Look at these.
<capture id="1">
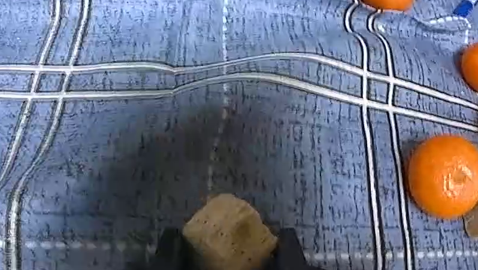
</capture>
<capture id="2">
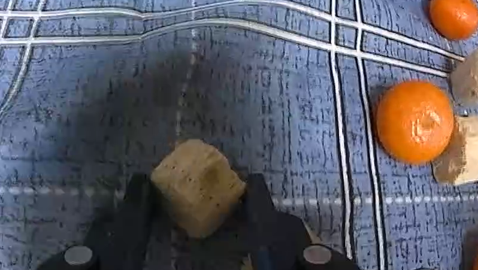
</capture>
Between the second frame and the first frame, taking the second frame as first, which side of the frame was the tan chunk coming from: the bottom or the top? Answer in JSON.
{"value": "the top"}
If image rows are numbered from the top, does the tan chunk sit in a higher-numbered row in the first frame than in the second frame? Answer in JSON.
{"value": "yes"}
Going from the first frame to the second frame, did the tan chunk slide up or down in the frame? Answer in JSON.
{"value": "up"}
